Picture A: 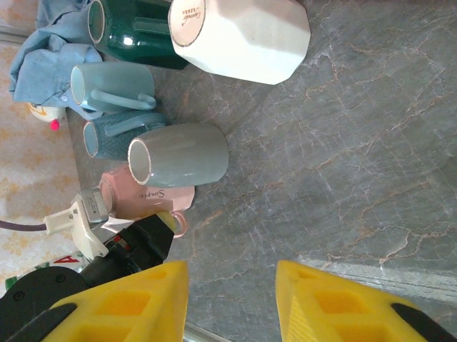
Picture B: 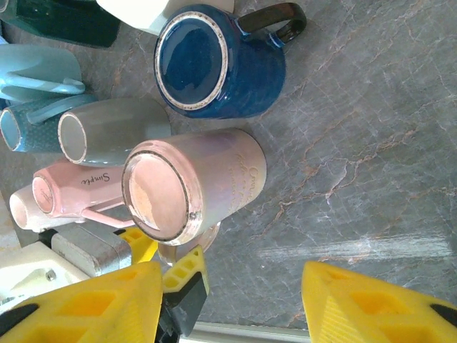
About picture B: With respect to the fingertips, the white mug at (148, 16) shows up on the left side of the frame.
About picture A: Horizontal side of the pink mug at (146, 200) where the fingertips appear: right
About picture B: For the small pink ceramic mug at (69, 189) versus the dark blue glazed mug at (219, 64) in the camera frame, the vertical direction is down.
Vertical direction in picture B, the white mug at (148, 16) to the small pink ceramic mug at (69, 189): down.
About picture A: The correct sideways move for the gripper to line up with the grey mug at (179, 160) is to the left.
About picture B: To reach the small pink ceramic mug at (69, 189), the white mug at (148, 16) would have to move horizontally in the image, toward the left.
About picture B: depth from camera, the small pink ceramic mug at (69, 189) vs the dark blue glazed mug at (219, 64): farther
